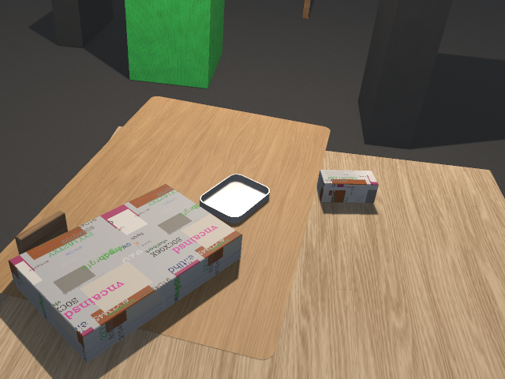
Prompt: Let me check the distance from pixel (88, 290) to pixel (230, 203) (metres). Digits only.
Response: 0.230

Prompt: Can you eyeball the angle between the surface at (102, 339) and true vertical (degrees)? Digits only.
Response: 0

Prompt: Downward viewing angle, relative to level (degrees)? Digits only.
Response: 35

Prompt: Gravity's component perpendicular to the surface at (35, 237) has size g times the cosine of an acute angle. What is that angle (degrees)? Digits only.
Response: 89

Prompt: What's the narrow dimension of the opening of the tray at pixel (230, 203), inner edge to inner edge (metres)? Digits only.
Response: 0.059

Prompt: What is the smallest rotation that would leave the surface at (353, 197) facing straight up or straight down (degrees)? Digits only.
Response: 90

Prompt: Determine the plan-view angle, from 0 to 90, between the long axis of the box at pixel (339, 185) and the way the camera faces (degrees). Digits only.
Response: 82

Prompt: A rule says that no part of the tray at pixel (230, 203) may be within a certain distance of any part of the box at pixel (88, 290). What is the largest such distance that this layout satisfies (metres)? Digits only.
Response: 0.030

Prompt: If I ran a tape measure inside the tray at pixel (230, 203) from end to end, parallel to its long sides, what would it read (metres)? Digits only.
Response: 0.079

